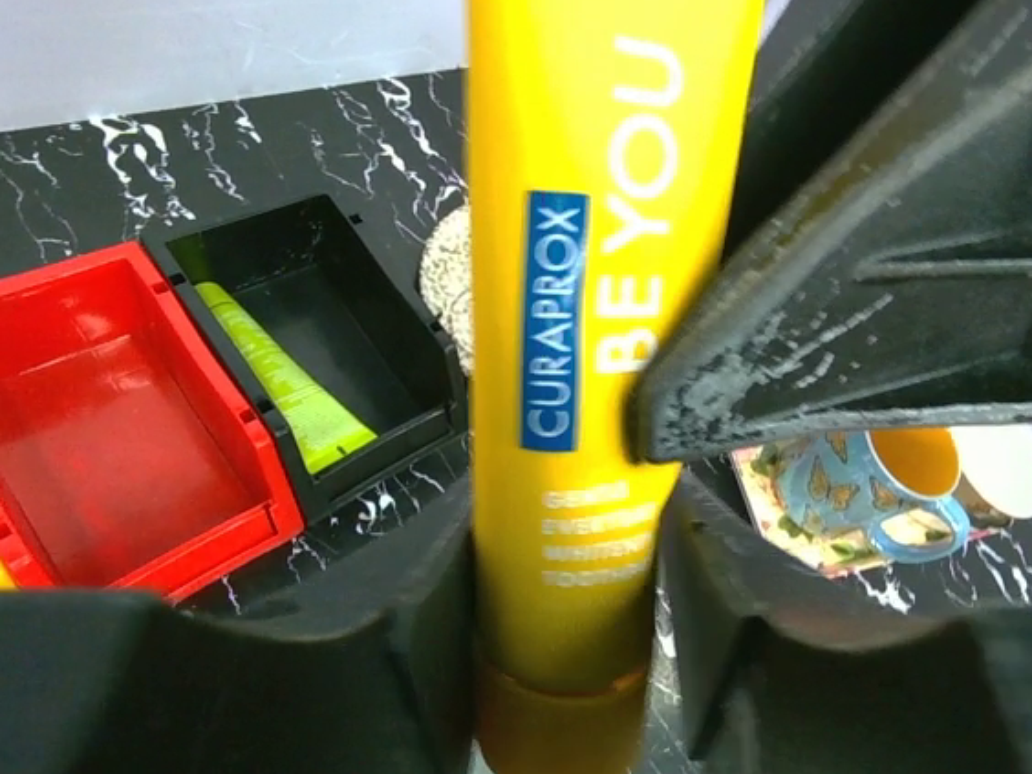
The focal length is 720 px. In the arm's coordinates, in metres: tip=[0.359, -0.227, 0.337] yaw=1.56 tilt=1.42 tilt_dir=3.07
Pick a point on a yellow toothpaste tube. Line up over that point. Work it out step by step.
Yellow toothpaste tube: at (615, 46)
Where the gripper would land: (579, 479)
Offset right in the picture ≈ -0.031 m (as if seen from straight overhead; perspective puts the point's pixel right of the landing spot)
Offset up in the picture ≈ 0.010 m
Picture right, in the arm's axes = (cos(yaw), sin(yaw)) = (cos(1.56), sin(1.56)) = (0.011, 1.000)
Picture up, in the arm's axes = (-sin(yaw), cos(yaw)) = (-1.000, 0.011)
Move = offset right * picture right + offset up * picture up = -0.031 * (0.011, 1.000) + 0.010 * (-1.000, 0.011) = (-0.010, -0.031) m
New position = tip + move = (0.359, -0.227) + (-0.010, -0.031) = (0.349, -0.258) m
Distance to move = sqrt((-0.010)^2 + (-0.031)^2) = 0.033 m
Already lined up (within 0.02 m)? 0.033 >= 0.02, so no
